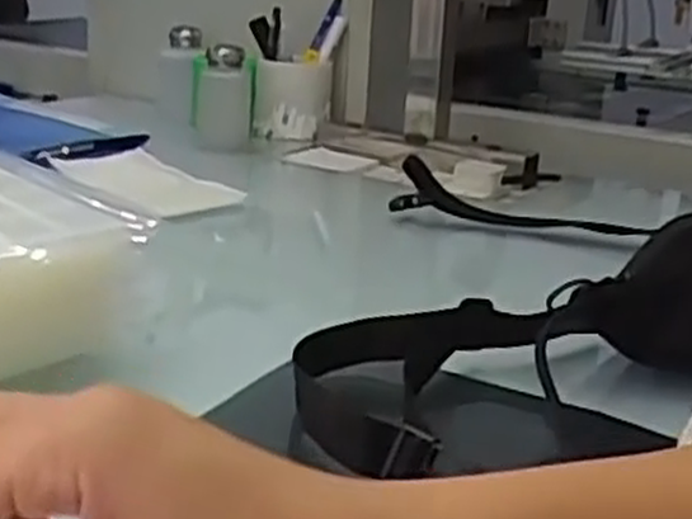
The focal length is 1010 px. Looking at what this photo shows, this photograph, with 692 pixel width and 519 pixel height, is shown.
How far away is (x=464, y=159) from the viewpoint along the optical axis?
1071 millimetres

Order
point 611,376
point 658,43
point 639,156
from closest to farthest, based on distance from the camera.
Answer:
point 611,376
point 639,156
point 658,43

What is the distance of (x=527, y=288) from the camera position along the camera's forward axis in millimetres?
892

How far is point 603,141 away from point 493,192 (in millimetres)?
250

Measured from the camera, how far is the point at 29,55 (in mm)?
1907

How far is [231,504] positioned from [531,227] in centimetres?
66.8

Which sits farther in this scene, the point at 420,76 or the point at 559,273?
the point at 420,76

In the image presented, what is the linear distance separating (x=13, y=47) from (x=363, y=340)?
1590 mm

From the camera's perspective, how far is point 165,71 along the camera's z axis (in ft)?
4.296

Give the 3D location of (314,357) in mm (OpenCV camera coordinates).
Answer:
(-17, 51, 535)

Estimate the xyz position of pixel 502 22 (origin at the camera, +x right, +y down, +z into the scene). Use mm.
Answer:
(290, -442, 1878)

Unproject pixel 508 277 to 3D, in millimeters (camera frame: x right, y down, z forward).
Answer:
(141, 15, 889)

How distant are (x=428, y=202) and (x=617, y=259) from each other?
6.42 inches

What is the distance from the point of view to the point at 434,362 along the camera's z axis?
57.7 cm

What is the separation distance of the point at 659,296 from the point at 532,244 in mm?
307

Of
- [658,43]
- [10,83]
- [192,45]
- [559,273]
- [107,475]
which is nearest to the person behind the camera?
[107,475]

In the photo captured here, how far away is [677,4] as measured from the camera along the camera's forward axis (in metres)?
1.605

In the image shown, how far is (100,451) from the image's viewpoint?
21.9cm

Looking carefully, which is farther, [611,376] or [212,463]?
[611,376]

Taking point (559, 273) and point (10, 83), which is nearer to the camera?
point (559, 273)

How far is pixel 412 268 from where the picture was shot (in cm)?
91.0

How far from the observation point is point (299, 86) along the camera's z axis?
1.208 metres

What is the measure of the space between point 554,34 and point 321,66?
3.073 ft
